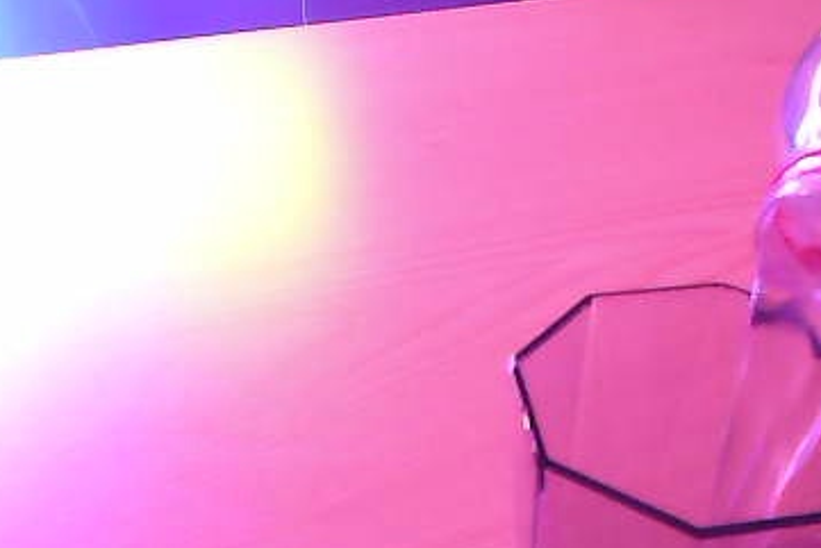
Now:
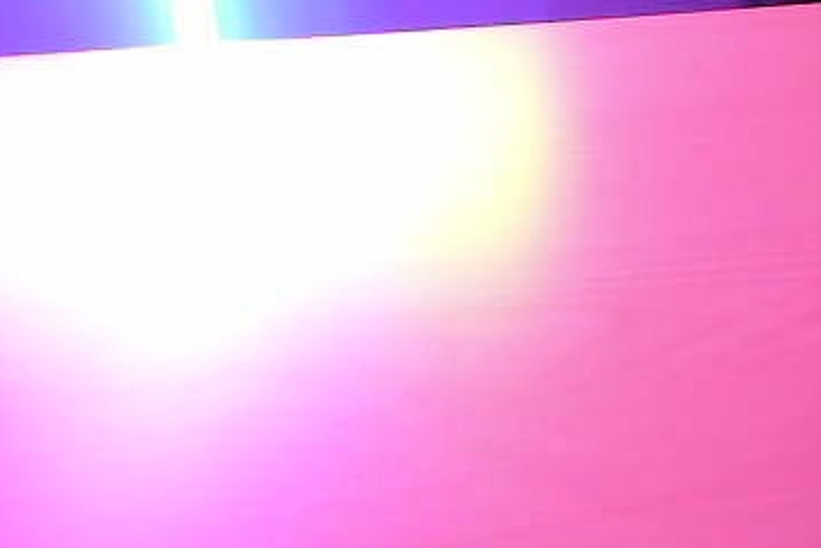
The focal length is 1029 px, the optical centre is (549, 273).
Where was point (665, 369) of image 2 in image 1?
[384, 367]
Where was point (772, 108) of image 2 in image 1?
[505, 99]
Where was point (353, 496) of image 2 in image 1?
[40, 538]
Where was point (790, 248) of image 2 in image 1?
[515, 236]
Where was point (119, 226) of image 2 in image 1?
out of view
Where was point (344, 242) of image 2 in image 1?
[46, 270]
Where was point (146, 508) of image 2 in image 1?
out of view
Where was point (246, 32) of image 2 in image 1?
out of view
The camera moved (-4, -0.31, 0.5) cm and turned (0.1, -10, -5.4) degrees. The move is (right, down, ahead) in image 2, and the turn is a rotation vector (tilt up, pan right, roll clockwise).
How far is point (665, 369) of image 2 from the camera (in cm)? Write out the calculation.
Match in image 1: (384, 367)
Lens distortion: small
Corrected for the turn = (384, 367) rotated by (-0.1, 10, 5.4) degrees = (557, 360)
Parallax in x = 557 - 665 = -108 px
Pixels from centre = 557 - 549 = 8 px
Depth = (focal length · move right - pixels from centre · move ahead) / parallax = (1029 · (-4) - 8 · 0.5) / (-108) = (-4116 - 4) / (-108) = -4120 / (-108) = 38.1 cm
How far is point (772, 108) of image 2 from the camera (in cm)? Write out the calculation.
Match in image 1: (505, 99)
Lens distortion: small
Corrected for the turn = (505, 99) rotated by (-0.1, 10, 5.4) degrees = (702, 104)
Parallax in x = 702 - 772 = -70 px
Pixels from centre = 702 - 549 = 153 px
Depth = (focal length · move right - pixels from centre · move ahead) / parallax = (1029 · (-4) - 153 · 0.5) / (-70) = (-4116 - 76.5) / (-70) = -4192.5 / (-70) = 59.9 cm
